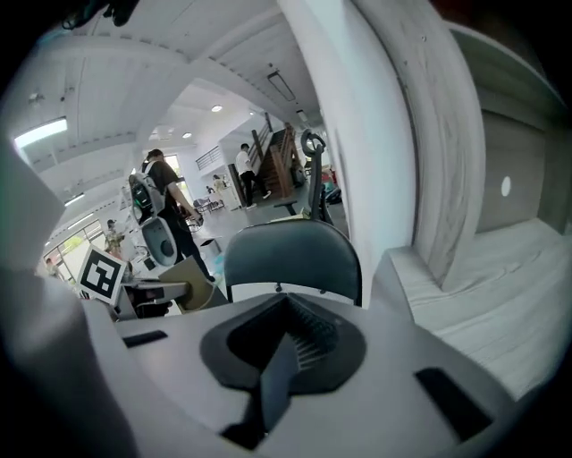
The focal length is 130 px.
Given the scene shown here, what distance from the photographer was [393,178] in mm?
196

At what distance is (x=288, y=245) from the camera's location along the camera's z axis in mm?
333

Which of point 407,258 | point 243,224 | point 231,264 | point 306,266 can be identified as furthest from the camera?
point 243,224

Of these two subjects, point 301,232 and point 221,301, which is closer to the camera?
point 221,301

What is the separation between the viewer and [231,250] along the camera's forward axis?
0.403 meters

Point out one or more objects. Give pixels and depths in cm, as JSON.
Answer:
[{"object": "board", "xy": [182, 279], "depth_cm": 21.9}]

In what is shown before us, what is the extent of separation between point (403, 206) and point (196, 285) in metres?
0.426

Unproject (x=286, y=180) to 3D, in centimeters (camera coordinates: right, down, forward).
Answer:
(-1.7, -114.3, 312.1)

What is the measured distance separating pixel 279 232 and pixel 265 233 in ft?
0.132

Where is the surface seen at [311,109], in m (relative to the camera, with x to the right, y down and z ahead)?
(0.721, -3.519, 3.224)

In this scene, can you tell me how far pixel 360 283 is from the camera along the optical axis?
0.851 feet

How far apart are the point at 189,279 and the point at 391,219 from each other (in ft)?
1.370

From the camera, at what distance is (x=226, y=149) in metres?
3.372

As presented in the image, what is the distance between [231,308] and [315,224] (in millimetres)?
261

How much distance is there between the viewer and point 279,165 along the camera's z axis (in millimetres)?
2946

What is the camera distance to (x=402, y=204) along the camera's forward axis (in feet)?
0.661

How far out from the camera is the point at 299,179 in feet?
13.420

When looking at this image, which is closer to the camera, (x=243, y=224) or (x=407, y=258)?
(x=407, y=258)
